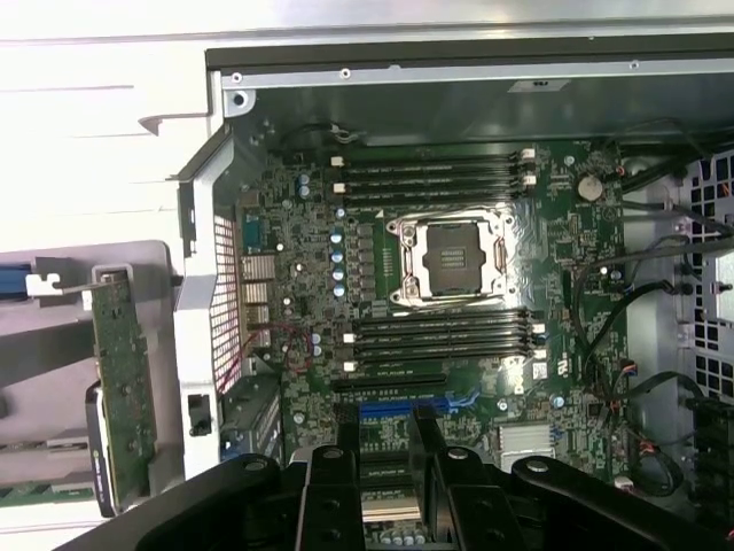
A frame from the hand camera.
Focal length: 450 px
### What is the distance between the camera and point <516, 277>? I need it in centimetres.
36.2

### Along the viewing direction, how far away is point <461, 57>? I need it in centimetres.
20.8

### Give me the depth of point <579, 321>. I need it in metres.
0.357

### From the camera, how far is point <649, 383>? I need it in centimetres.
34.7

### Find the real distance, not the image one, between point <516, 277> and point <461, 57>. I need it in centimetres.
19.9

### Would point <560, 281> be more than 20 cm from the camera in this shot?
yes

